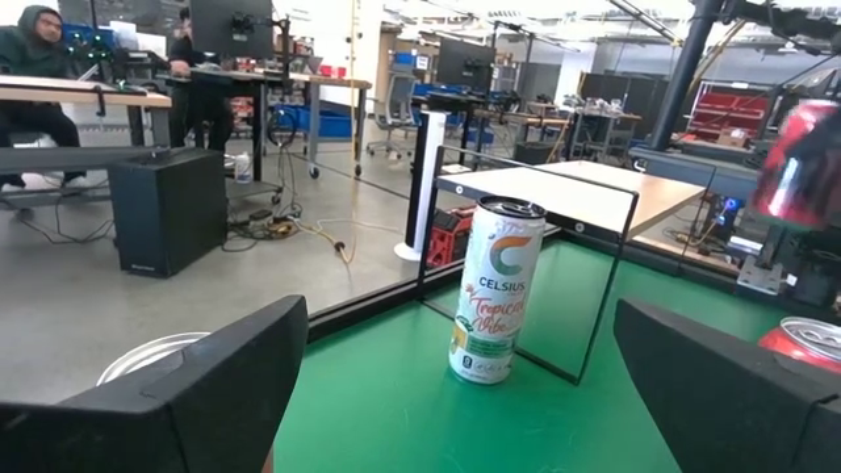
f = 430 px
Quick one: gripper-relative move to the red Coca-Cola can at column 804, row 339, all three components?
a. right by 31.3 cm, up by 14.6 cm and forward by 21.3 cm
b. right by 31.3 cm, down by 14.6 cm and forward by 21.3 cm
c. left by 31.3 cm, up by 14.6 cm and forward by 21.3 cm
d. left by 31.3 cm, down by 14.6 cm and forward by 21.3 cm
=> b. right by 31.3 cm, down by 14.6 cm and forward by 21.3 cm
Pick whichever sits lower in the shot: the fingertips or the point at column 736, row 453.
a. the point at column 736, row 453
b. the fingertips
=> a. the point at column 736, row 453
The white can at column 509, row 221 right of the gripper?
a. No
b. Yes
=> b. Yes
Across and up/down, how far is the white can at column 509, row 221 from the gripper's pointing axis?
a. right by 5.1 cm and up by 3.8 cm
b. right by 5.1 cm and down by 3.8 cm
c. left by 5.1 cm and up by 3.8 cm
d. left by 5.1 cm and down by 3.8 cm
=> b. right by 5.1 cm and down by 3.8 cm
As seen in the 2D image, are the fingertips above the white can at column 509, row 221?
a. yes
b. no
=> b. no
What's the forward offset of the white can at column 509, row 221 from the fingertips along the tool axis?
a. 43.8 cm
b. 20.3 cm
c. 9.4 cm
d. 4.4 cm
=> b. 20.3 cm
